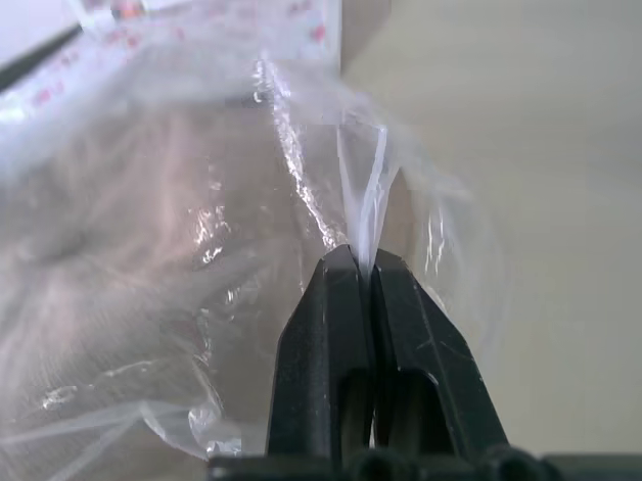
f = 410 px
**Question:** I want to know how far the surface at column 384, row 266 is from the camera. Give it in metres.
**Answer:** 0.080 meters

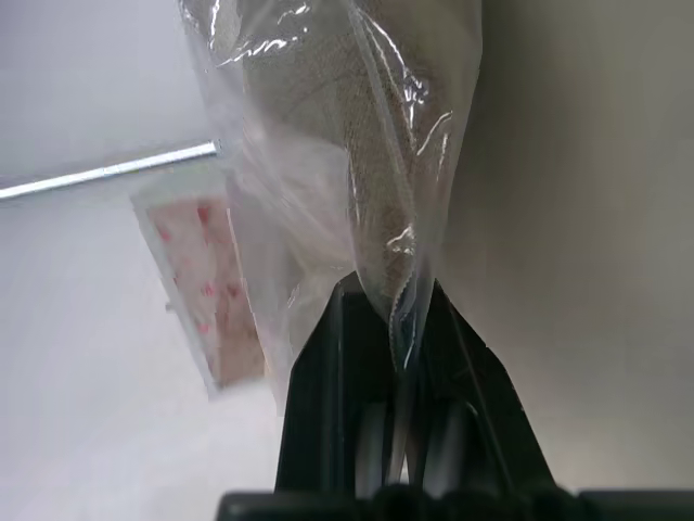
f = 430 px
**Question:** I want to know how far the surface at column 454, row 327 is from the camera. Give it in metres.
**Answer:** 0.068 meters

